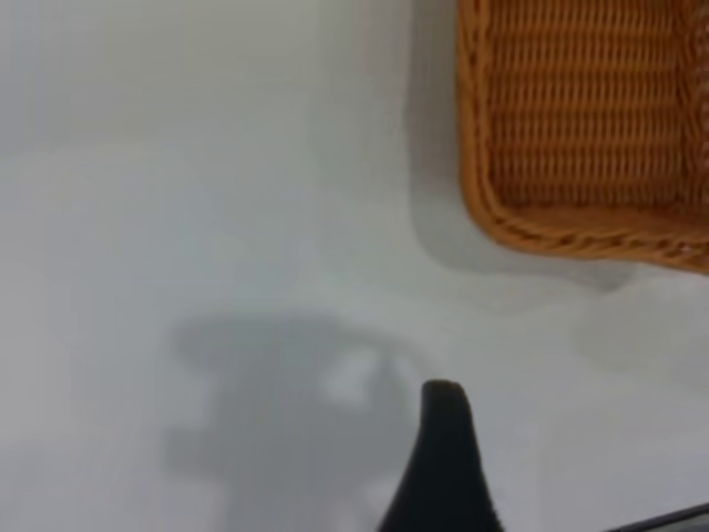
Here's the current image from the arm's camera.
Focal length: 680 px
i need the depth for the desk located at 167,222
411 millimetres

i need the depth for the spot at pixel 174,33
424 millimetres

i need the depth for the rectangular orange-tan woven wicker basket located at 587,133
420 millimetres

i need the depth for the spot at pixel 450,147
429 millimetres

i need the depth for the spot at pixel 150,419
398 millimetres

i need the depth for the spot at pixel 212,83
423 millimetres

